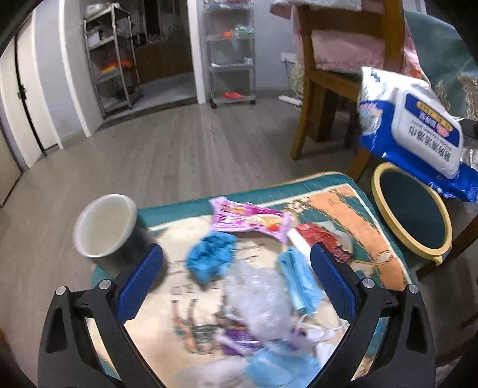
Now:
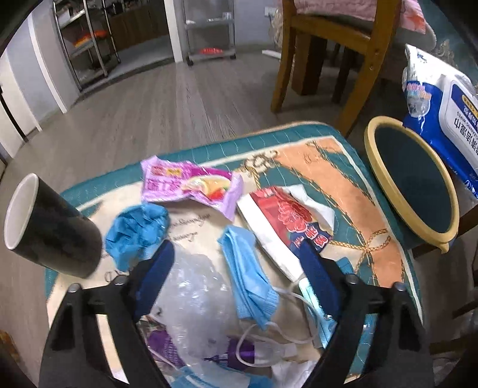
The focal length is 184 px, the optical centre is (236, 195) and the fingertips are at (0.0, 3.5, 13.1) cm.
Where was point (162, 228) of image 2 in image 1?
[231, 251]
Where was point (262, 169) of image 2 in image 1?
[300, 210]
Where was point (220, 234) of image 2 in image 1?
[276, 256]
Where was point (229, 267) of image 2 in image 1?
[288, 276]
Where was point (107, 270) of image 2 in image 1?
[175, 285]
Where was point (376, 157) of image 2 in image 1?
[380, 198]
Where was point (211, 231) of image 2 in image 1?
[268, 254]
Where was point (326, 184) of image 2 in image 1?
[345, 220]
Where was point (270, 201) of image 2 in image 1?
[309, 232]
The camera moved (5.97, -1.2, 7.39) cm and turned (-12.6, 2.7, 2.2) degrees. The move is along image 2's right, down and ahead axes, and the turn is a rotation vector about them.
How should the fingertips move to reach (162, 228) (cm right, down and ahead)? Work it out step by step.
Same point in image 1: (231, 251)
Lens distortion: too large to triangulate
Depth: about 17.2 cm
Right of the camera: about -7.5 cm
Down from the camera: about 3.3 cm
Offset = (right, down, depth) - fingertips = (-7.5, 3.3, 17.2) - (0.0, 3.5, 13.1) = (-7.5, -0.2, 4.1) cm
Is that point where the fingertips would close? no
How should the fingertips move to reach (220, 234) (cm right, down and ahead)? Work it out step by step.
Same point in image 1: (276, 256)
Lens distortion: small
Without the rotation = (276, 256) rotated by (12.6, -2.7, -2.2) degrees = (267, 212)
Parallax in x = 267 - 220 = 47 px
Pixels from centre = 267 - 236 = 31 px
Depth = (focal length * move right - pixels from centre * move ahead) / parallax = (184 * 5.97 - 31 * 7.39) / 47 = (1098.48 - 229.09) / 47 = 869.39 / 47 = 18.5 cm
Right of the camera = (x - centre x) * depth / focal length = (220 - 236) * 18.5 / 184 = -1.6 cm
Down from the camera = (y - centre y) * depth / focal length = (234 - 195) * 18.5 / 184 = 3.9 cm
Offset = (right, down, depth) - fingertips = (-1.6, 3.9, 18.5) - (0.0, 3.5, 13.1) = (-1.6, 0.4, 5.4) cm
Is that point where the fingertips would close? no
